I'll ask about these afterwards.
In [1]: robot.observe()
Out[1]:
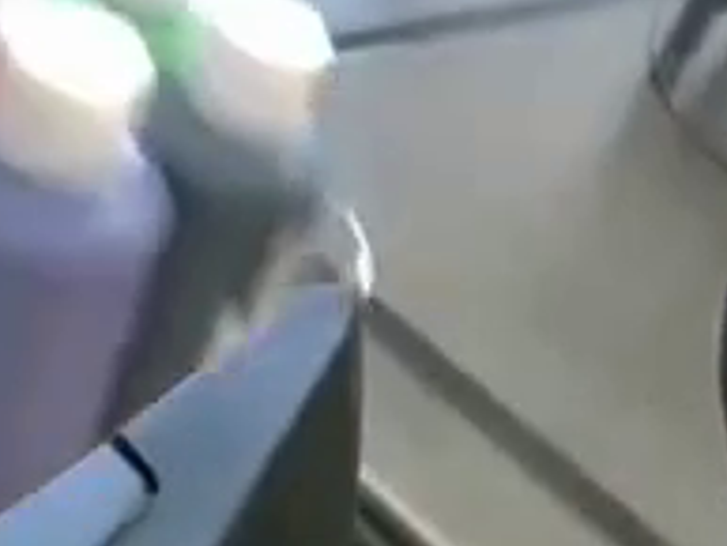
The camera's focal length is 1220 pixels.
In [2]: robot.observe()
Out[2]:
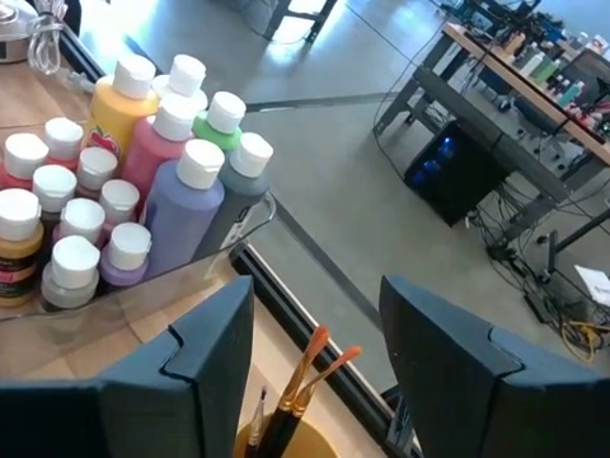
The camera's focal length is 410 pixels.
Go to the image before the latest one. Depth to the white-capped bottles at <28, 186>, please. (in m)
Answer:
The camera is 0.231 m from the white-capped bottles at <28, 186>.
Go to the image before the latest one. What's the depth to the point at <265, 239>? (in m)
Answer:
Looks like 0.272 m.
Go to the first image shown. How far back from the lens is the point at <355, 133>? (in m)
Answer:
It's roughly 2.314 m from the lens.
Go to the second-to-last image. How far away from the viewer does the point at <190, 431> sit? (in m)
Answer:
Its depth is about 0.079 m.
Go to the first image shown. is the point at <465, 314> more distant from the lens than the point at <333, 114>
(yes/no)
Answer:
no
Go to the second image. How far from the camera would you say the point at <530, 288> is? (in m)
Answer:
Estimated at 2.621 m.
